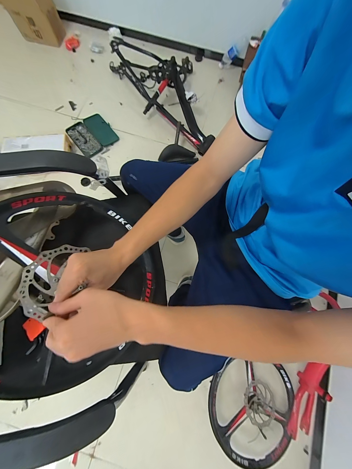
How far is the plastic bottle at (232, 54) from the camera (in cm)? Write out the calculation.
Edge pixels: (218, 66), (248, 38)
Real size ≈ 27.9 cm
Size in the image = sqrt((248 - 218)^2 + (66 - 38)^2) = 41 px
Focal length ≈ 180 px
Depth = focal length * real size / size in the image = 180 * 27.9 / 41 = 122.5 cm
